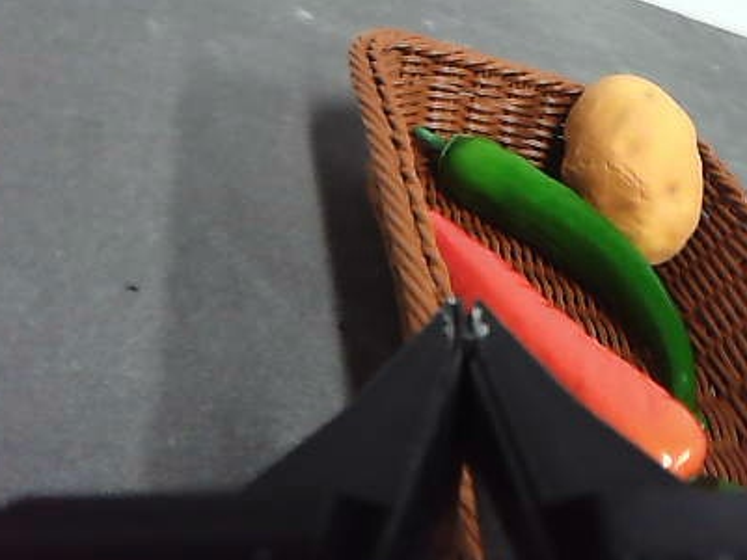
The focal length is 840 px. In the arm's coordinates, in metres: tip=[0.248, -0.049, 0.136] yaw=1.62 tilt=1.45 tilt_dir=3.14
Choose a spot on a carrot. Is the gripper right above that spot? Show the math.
Carrot: at (619, 391)
Spot straight below the gripper: below the picture
Error right in the picture ≈ 0.084 m
Error up in the picture ≈ 0.093 m
Picture right, in the arm's axes = (cos(yaw), sin(yaw)) = (cos(1.62), sin(1.62)) = (-0.049, 0.999)
Picture up, in the arm's axes = (-sin(yaw), cos(yaw)) = (-0.999, -0.049)
Move = error right * picture right + error up * picture up = 0.084 * (-0.049, 0.999) + 0.093 * (-0.999, -0.049) = (-0.097, 0.079) m
Goal = tip + move = (0.248, -0.049) + (-0.097, 0.079) = (0.151, 0.030) m
Length of the move = sqrt((-0.097)^2 + 0.079^2) = 0.125 m
Lined up (within 0.02 m)? 0.125 >= 0.02, so no
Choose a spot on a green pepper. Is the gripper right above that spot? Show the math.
Green pepper: at (481, 175)
Spot straight below the gripper: below the picture
Error right in the picture ≈ 0.040 m
Error up in the picture ≈ 0.207 m
Picture right, in the arm's axes = (cos(yaw), sin(yaw)) = (cos(1.62), sin(1.62)) = (-0.049, 0.999)
Picture up, in the arm's axes = (-sin(yaw), cos(yaw)) = (-0.999, -0.049)
Move = error right * picture right + error up * picture up = 0.040 * (-0.049, 0.999) + 0.207 * (-0.999, -0.049) = (-0.209, 0.030) m
Goal = tip + move = (0.248, -0.049) + (-0.209, 0.030) = (0.039, -0.019) m
Length of the move = sqrt((-0.209)^2 + 0.030^2) = 0.211 m
Lined up (within 0.02 m)? 0.211 >= 0.02, so no
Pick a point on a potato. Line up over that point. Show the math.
Potato: at (630, 159)
Spot straight below the gripper: below the picture
Error right in the picture ≈ 0.099 m
Error up in the picture ≈ 0.217 m
Picture right, in the arm's axes = (cos(yaw), sin(yaw)) = (cos(1.62), sin(1.62)) = (-0.049, 0.999)
Picture up, in the arm's axes = (-sin(yaw), cos(yaw)) = (-0.999, -0.049)
Move = error right * picture right + error up * picture up = 0.099 * (-0.049, 0.999) + 0.217 * (-0.999, -0.049) = (-0.222, 0.088) m
Goal = tip + move = (0.248, -0.049) + (-0.222, 0.088) = (0.026, 0.039) m
Length of the move = sqrt((-0.222)^2 + 0.088^2) = 0.239 m
Lined up already (within 0.02 m)? 0.239 >= 0.02, so no
